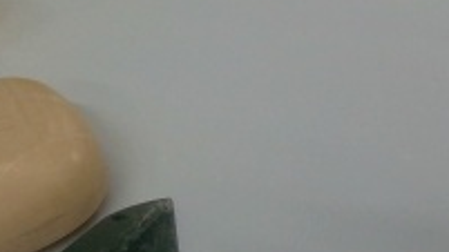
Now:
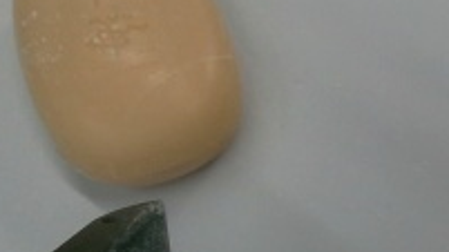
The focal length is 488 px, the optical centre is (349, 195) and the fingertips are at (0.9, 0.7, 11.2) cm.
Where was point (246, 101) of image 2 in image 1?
[117, 178]
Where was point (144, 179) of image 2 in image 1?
[17, 243]
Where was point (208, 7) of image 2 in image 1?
[68, 109]
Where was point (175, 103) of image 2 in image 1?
[38, 173]
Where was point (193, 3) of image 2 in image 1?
[53, 107]
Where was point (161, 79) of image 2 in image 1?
[25, 159]
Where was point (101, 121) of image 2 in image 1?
out of view
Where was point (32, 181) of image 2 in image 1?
out of view
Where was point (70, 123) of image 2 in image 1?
out of view
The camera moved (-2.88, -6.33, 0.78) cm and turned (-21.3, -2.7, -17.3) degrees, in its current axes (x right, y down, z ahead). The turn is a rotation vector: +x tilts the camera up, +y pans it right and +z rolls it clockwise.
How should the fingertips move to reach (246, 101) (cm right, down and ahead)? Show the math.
Same point in image 1: (117, 178)
Lens distortion: small
With the camera's turn undone = (117, 178) rotated by (21.3, 2.7, 17.3) degrees = (166, -85)
Parallax in y = -85 - 101 = -186 px
Pixels from centre = -85 - 195 = -280 px
Depth = (focal length * move down - pixels from centre * move ahead) / parallax = (488 * (-6.33) - (-280) * 0.78) / (-186) = (-3089.04 - (-218.4)) / (-186) = -2870.64 / (-186) = 15.4 cm
Right of the camera = (x - centre x) * depth / focal length = (246 - 349) * 15.4 / 488 = -3.3 cm
Down from the camera = (y - centre y) * depth / focal length = (101 - 195) * 15.4 / 488 = -3.0 cm
From the fingertips = (right, down, depth) - fingertips = (-3.3, -3.0, 15.4) - (0.9, 0.7, 11.2) = (-4.2, -3.7, 4.2) cm
If I closed now, would that point be between the fingertips? no
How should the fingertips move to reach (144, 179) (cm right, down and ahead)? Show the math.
Same point in image 1: (17, 243)
Lens distortion: small
With the camera's turn undone = (17, 243) rotated by (21.3, 2.7, 17.3) degrees = (56, -42)
Parallax in y = -42 - 179 = -221 px
Pixels from centre = -42 - 195 = -237 px
Depth = (focal length * move down - pixels from centre * move ahead) / parallax = (488 * (-6.33) - (-237) * 0.78) / (-221) = (-3089.04 - (-184.86)) / (-221) = -2904.18 / (-221) = 13.1 cm
Right of the camera = (x - centre x) * depth / focal length = (144 - 349) * 13.1 / 488 = -5.5 cm
Down from the camera = (y - centre y) * depth / focal length = (179 - 195) * 13.1 / 488 = -0.4 cm
From the fingertips = (right, down, depth) - fingertips = (-5.5, -0.4, 13.1) - (0.9, 0.7, 11.2) = (-6.4, -1.1, 1.9) cm
If I closed now, would that point be between the fingertips? no
